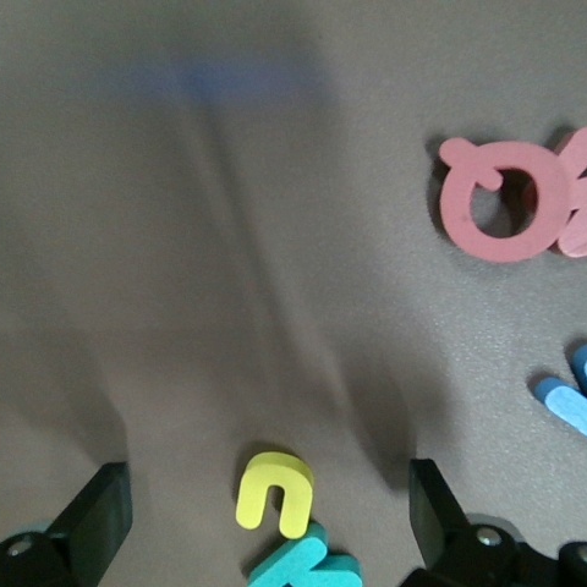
tool-frame planar fingertip move to the teal letter located at (x=307, y=563):
right by 1.2 cm, then down by 2.4 cm
